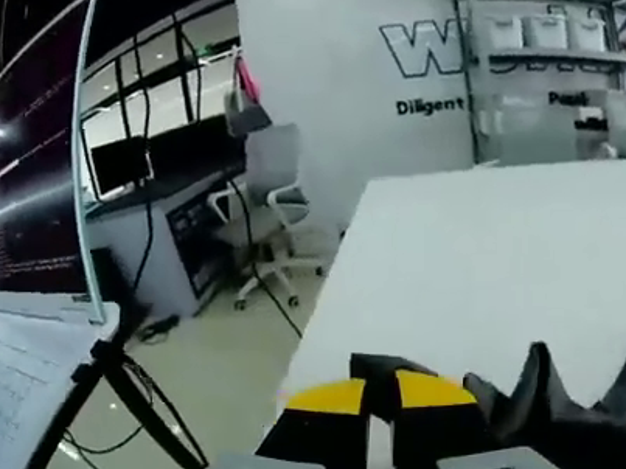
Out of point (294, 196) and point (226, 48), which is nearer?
point (294, 196)

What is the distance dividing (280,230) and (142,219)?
0.811 meters

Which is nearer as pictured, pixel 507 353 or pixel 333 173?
pixel 507 353

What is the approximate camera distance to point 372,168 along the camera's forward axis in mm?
2529

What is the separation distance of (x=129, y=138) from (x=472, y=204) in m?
2.523

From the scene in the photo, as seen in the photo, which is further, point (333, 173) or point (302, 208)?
point (333, 173)

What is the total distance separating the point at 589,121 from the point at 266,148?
2256 millimetres

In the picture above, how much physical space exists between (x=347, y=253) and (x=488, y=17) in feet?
6.347

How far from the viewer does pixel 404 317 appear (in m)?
0.340

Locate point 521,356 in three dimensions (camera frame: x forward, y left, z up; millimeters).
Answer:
(235, -179, -111)

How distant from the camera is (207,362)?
4.946 feet

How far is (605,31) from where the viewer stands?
61.95 inches

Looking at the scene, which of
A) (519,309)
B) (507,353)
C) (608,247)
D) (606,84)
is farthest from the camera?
(606,84)

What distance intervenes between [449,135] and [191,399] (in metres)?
2.428

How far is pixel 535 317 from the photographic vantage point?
271mm

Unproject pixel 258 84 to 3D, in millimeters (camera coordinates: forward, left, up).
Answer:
(2357, 457, 1146)

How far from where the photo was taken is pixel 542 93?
6.498 feet

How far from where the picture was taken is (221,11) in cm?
275.2

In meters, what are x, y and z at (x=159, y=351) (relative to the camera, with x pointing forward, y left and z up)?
(1.652, 0.897, -0.653)

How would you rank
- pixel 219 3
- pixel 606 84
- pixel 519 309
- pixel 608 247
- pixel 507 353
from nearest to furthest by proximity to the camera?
1. pixel 507 353
2. pixel 519 309
3. pixel 608 247
4. pixel 606 84
5. pixel 219 3

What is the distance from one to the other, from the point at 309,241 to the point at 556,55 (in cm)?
230.6

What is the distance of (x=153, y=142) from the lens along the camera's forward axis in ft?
10.341

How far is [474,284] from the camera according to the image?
1.175ft
